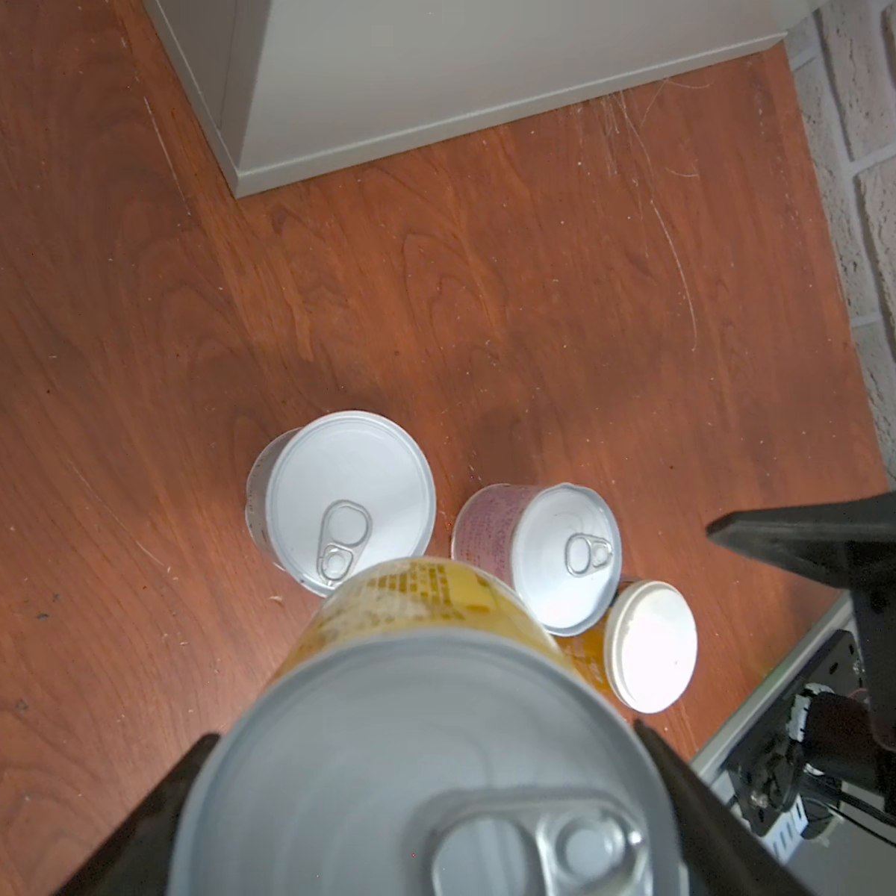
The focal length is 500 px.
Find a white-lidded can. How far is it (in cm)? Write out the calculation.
Pixel: (543, 536)
Edge pixels: (479, 490), (614, 594)
Apparent size = √((614 − 479)² + (594 − 490)²) = 170 px
True size ≈ 9.2 cm
Distance = focal length × true size / apparent size = 500 × 9.2 / 170 = 27.1 cm
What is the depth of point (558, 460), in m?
0.345
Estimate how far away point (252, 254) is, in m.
0.258
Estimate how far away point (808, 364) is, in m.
0.490
